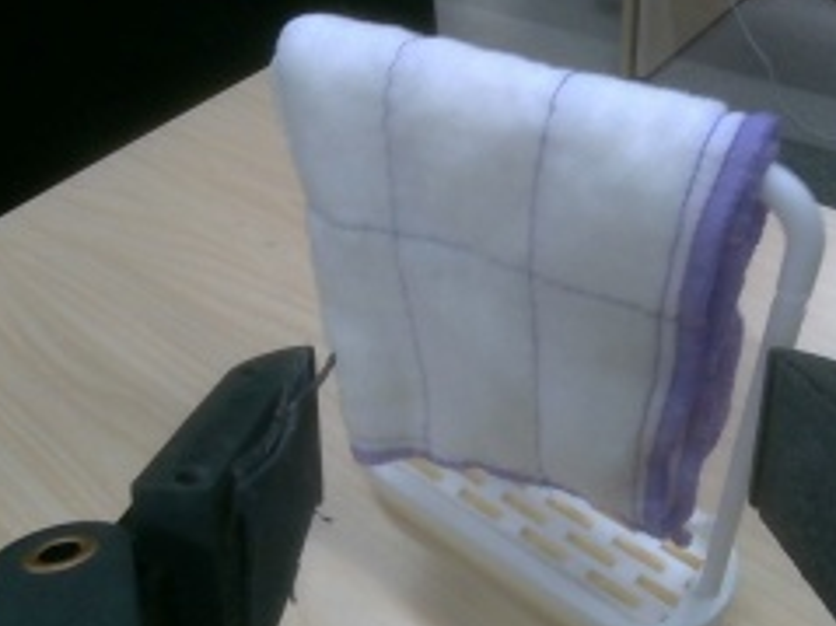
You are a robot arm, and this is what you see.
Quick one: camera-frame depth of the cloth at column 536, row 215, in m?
It's 0.176 m away.
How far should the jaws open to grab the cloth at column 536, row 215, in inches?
Roughly 4.7 in.
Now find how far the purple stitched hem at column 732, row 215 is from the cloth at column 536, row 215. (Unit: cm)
~4.4 cm
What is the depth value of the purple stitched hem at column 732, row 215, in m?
Depth: 0.152 m.
